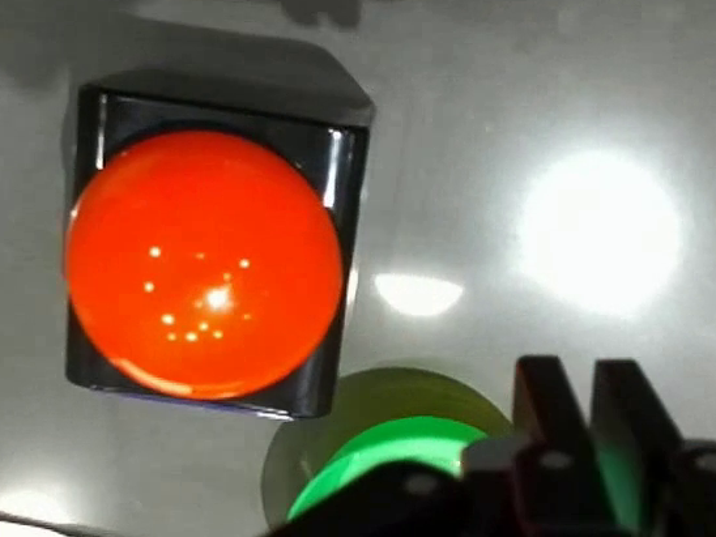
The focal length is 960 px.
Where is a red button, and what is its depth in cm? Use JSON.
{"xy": [199, 255], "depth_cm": 28.3}
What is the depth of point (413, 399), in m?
0.416
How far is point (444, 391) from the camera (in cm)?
41.8
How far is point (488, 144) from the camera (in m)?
0.384
